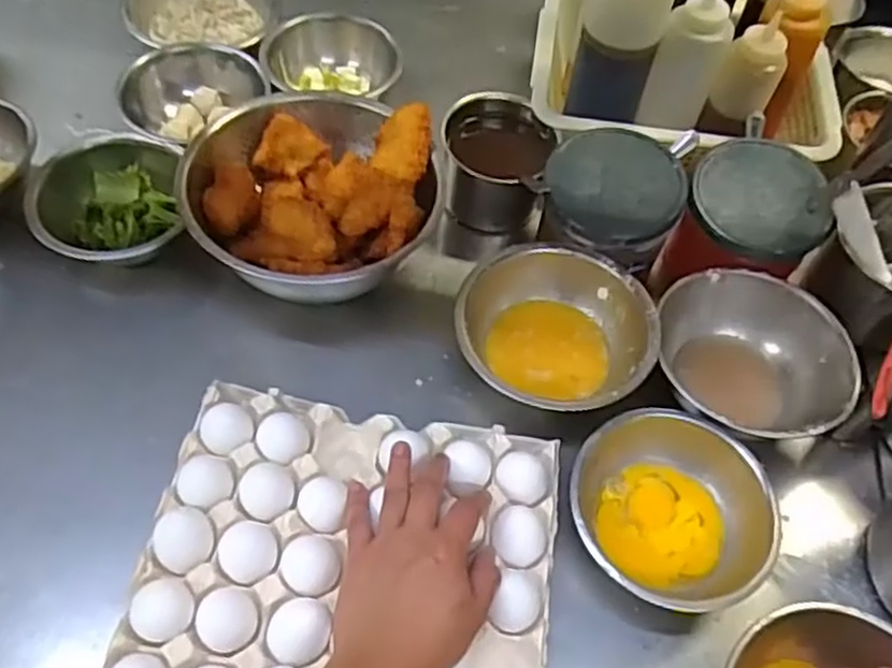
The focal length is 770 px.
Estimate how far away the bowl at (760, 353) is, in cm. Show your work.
Endpoints: (658, 358), (858, 358)
Actual size ≈ 17.9 cm
Apparent size = 858 - 658 = 200 px
Distance from the camera = focal length × actual size / apparent size = 770 × 17.9 / 200 = 68.9 cm
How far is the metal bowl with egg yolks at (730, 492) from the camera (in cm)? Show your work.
Endpoints: (570, 509), (779, 509)
Actual size ≈ 16.2 cm
Apparent size = 779 - 570 = 209 px
Distance from the camera = focal length × actual size / apparent size = 770 × 16.2 / 209 = 59.7 cm
